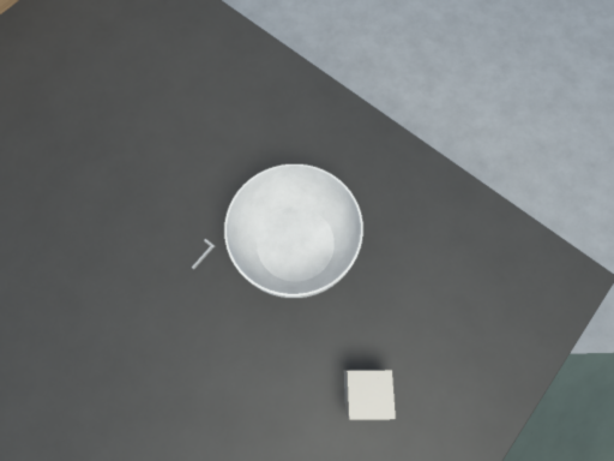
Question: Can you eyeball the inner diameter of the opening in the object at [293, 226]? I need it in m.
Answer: 0.158 m

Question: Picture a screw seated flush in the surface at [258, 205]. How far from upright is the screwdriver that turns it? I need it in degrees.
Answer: 59 deg

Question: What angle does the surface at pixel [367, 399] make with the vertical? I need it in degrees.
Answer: 90 deg

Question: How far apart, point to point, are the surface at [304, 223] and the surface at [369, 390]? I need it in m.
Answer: 0.226 m

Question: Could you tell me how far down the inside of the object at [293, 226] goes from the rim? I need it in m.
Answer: 0.072 m

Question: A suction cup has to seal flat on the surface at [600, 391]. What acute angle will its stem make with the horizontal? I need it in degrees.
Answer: 0 deg

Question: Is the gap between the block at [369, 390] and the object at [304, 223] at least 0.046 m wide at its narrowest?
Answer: yes

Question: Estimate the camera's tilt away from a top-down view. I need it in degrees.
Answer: 17 deg

